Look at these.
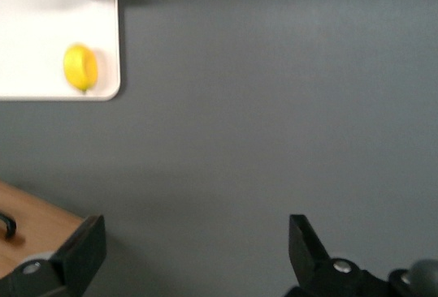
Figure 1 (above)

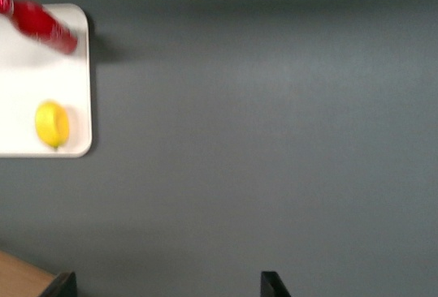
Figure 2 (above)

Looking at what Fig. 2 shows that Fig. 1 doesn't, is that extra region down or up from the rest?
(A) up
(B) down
A
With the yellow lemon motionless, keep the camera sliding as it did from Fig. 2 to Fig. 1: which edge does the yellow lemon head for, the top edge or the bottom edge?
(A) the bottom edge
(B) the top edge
B
